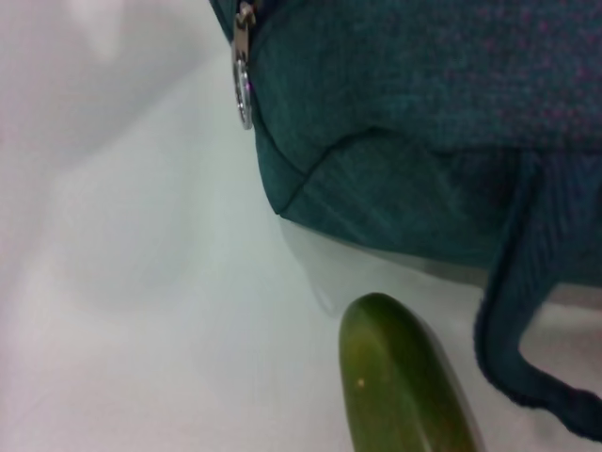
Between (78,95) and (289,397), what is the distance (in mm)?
183

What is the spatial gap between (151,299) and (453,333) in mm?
137

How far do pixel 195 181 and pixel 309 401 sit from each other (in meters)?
0.116

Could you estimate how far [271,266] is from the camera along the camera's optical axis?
263 millimetres

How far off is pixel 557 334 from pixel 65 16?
11.52 inches

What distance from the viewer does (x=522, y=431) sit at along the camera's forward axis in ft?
0.793

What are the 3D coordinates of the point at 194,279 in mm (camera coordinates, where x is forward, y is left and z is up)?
(263, 52, -24)

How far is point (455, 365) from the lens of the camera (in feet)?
0.820

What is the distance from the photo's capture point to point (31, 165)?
0.928 ft

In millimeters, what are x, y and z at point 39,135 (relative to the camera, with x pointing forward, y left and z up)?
(287, 133, 46)

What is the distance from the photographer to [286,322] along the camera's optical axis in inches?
10.10

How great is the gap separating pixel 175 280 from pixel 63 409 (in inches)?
2.84

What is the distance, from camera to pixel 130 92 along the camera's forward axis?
291mm

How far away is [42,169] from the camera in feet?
0.925

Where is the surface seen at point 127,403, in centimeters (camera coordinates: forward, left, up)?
(25.0, 7.8, -7.7)

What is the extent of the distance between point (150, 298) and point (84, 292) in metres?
0.031

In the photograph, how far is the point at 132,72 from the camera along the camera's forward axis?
11.61 inches

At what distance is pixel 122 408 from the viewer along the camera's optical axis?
250mm
